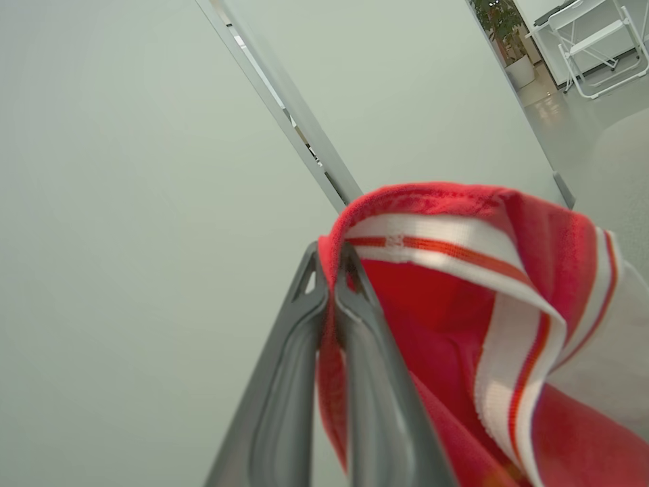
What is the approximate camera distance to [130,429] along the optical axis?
1.248 feet

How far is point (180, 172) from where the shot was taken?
1.544 ft

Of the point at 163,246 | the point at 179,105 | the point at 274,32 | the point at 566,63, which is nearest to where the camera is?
the point at 163,246

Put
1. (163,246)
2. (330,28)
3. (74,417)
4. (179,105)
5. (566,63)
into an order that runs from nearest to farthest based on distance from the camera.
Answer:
1. (74,417)
2. (163,246)
3. (179,105)
4. (330,28)
5. (566,63)

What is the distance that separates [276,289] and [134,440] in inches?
10.23

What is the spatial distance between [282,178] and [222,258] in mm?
178

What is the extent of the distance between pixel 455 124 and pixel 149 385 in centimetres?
89.2

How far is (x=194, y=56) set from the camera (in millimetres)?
513

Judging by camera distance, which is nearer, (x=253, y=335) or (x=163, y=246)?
(x=163, y=246)

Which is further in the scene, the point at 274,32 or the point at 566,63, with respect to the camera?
the point at 566,63

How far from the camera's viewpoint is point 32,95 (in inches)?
14.87

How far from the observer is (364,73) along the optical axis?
0.718 metres

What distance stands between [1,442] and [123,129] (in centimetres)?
38.0

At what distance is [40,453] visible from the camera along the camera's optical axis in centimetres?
32.9

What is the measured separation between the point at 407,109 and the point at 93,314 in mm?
736

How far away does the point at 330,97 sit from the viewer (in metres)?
0.653

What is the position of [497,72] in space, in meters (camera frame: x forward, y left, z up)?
(1.074, -0.580, 0.572)

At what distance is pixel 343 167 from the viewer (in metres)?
0.650

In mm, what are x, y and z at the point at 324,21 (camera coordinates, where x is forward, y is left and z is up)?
(680, 0, 471)

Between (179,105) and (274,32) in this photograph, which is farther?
(274,32)

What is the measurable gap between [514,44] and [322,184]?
160.90 inches

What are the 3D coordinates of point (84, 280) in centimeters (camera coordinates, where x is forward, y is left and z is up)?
(38.0, 28.1, -4.3)

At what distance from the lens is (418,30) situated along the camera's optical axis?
2.850 feet
